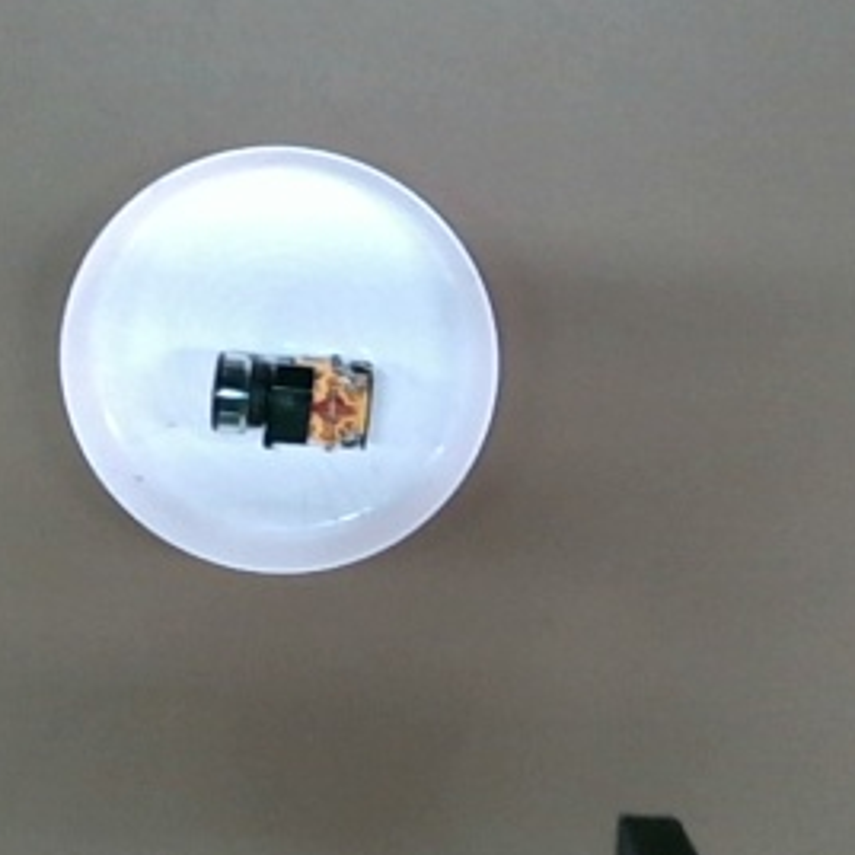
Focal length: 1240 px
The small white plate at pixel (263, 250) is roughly 18.5 centimetres across.
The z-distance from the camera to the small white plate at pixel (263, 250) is 52.6 centimetres.
